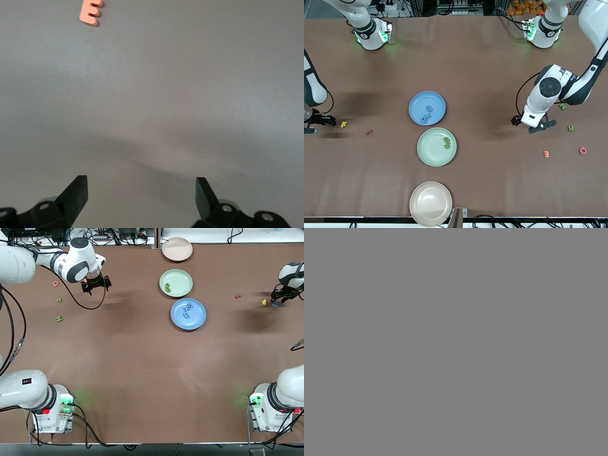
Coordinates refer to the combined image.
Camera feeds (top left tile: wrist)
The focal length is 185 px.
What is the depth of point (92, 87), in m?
0.234
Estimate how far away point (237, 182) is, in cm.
23.7
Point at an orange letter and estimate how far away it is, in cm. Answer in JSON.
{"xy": [91, 12], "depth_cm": 21.9}
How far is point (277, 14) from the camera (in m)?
0.216
